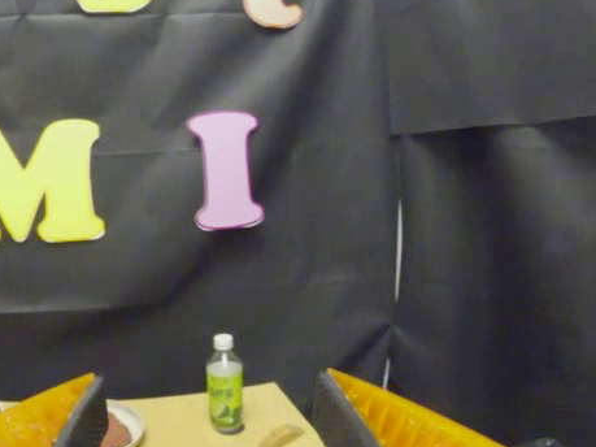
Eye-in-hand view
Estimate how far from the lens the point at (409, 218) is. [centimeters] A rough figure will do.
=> 114
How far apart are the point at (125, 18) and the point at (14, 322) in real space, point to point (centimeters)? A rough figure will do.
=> 90
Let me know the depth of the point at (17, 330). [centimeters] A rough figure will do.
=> 78
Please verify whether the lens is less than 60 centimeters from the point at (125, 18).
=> no
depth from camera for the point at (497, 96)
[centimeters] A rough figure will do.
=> 87
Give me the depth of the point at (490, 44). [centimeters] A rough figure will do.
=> 86
